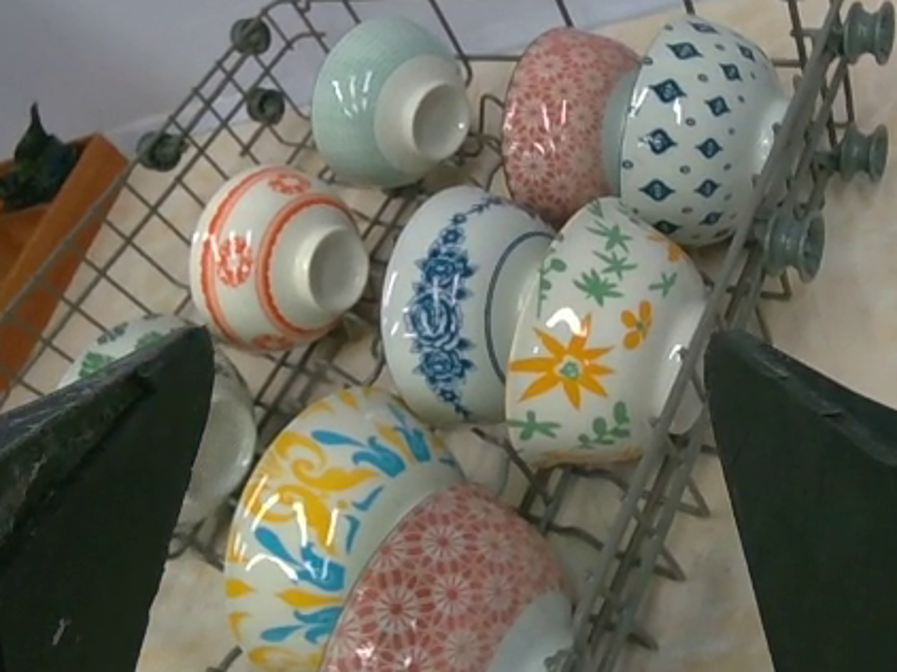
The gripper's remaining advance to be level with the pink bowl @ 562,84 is 9.3 inches.
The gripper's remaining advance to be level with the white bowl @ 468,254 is 5.6 inches.
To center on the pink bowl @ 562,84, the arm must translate right.
